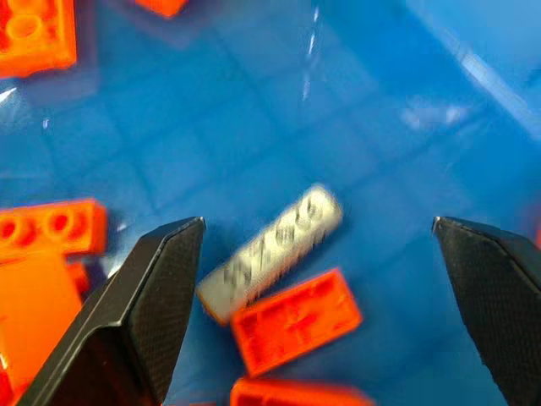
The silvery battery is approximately 0.5 inches in width.
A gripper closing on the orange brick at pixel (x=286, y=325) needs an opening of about 0.7 inches.
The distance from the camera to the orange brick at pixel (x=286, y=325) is 3.8 inches.
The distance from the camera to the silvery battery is 3.9 inches.
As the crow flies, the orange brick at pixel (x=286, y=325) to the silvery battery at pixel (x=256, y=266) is 0.8 inches.
